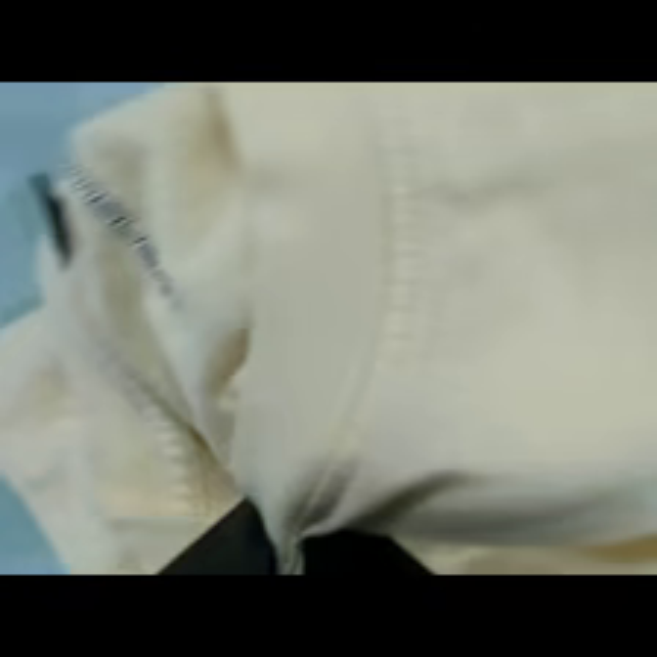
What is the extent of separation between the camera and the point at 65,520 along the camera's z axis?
0.243m

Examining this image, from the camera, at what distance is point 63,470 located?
24.1 centimetres

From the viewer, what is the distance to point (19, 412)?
245 mm

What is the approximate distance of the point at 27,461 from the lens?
24.6 cm

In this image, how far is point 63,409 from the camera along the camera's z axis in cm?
24.1

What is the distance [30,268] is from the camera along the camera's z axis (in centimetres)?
23.7

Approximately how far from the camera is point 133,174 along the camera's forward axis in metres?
0.212

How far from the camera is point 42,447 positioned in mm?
244
